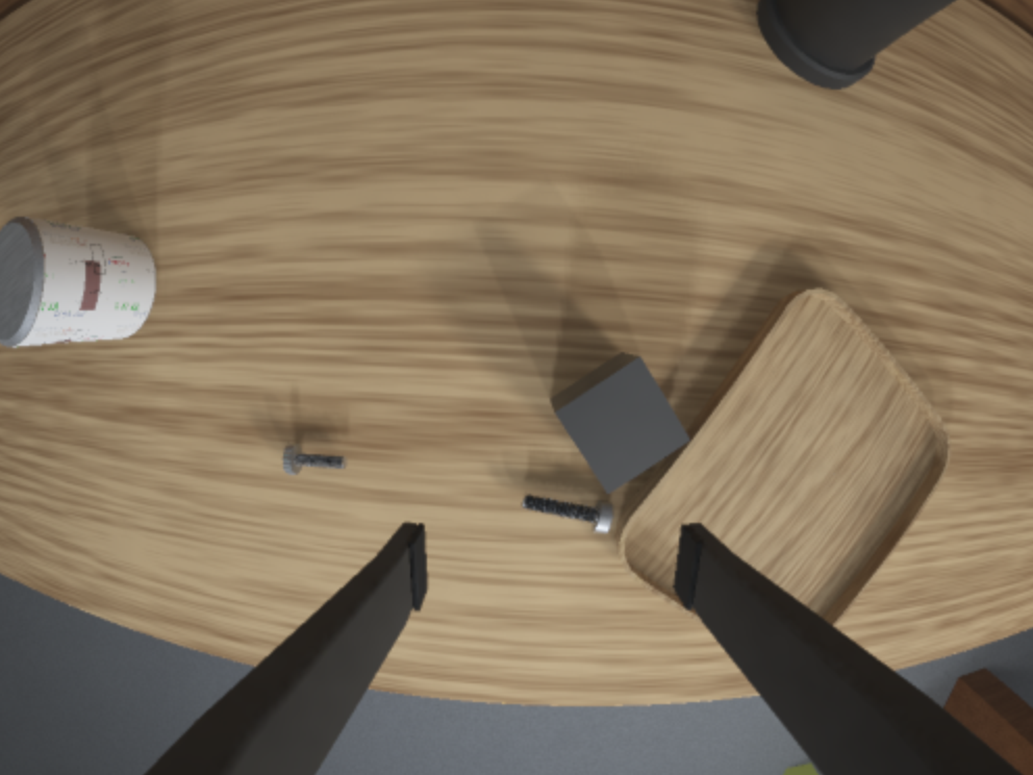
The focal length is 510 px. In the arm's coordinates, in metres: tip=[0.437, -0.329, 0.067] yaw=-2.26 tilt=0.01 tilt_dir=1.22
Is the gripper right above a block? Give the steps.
Block: pixel (619, 419)
Where the gripper would land: (539, 442)
Error right in the image ≈ 0.036 m
Error up in the image ≈ 0.022 m
Image right, in the arm's axes = (cos(yaw), sin(yaw)) = (cos(-2.26), sin(-2.26)) = (-0.636, -0.772)
Image up, in the arm's axes = (-sin(yaw), cos(yaw)) = (0.772, -0.636)
Move = error right · image right + error up · image up = 0.036 · (-0.636, -0.772) + 0.022 · (0.772, -0.636) = (-0.006, -0.042) m
Goal = tip + move = (0.437, -0.329) + (-0.006, -0.042) = (0.431, -0.371) m
Distance to move = √((-0.006)² + (-0.042)²) = 0.042 m
Lined up (within 0.02 m)? 0.042 ≥ 0.02, so no
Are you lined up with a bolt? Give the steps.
Bolt: pixel (573, 509)
Where the gripper would land: (539, 442)
Error right in the image ≈ 0.020 m
Error up in the image ≈ -0.037 m
Image right, in the arm's axes = (cos(yaw), sin(yaw)) = (cos(-2.26), sin(-2.26)) = (-0.636, -0.772)
Image up, in the arm's axes = (-sin(yaw), cos(yaw)) = (0.772, -0.636)
Move = error right · image right + error up · image up = 0.020 · (-0.636, -0.772) + (-0.037) · (0.772, -0.636) = (-0.041, 0.008) m
Goal = tip + move = (0.437, -0.329) + (-0.041, 0.008) = (0.396, -0.321) m
Distance to move = √((-0.041)² + 0.008²) = 0.042 m
Lined up (within 0.02 m)? 0.042 ≥ 0.02, so no
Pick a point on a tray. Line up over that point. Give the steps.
Tray: pixel (796, 463)
Where the gripper would land: (539, 442)
Error right in the image ≈ 0.165 m
Error up in the image ≈ -0.013 m
Image right, in the arm's axes = (cos(yaw), sin(yaw)) = (cos(-2.26), sin(-2.26)) = (-0.636, -0.772)
Image up, in the arm's axes = (-sin(yaw), cos(yaw)) = (0.772, -0.636)
Move = error right · image right + error up · image up = 0.165 · (-0.636, -0.772) + (-0.013) · (0.772, -0.636) = (-0.115, -0.119) m
Goal = tip + move = (0.437, -0.329) + (-0.115, -0.119) = (0.322, -0.448) m
Distance to move = √((-0.115)² + (-0.119)²) = 0.165 m
Lined up already (within 0.02 m)? 0.165 ≥ 0.02, so no
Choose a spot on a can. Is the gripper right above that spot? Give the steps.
Can: pixel (65, 284)
Where the gripper would land: (539, 442)
Error right in the image ≈ -0.258 m
Error up in the image ≈ 0.098 m
Image right, in the arm's axes = (cos(yaw), sin(yaw)) = (cos(-2.26), sin(-2.26)) = (-0.636, -0.772)
Image up, in the arm's axes = (-sin(yaw), cos(yaw)) = (0.772, -0.636)
Move = error right · image right + error up · image up = -0.258 · (-0.636, -0.772) + 0.098 · (0.772, -0.636) = (0.240, 0.137) m
Goal = tip + move = (0.437, -0.329) + (0.240, 0.137) = (0.677, -0.192) m
Distance to move = √(0.240² + 0.137²) = 0.276 m
Lined up (within 0.02 m)? 0.276 ≥ 0.02, so no
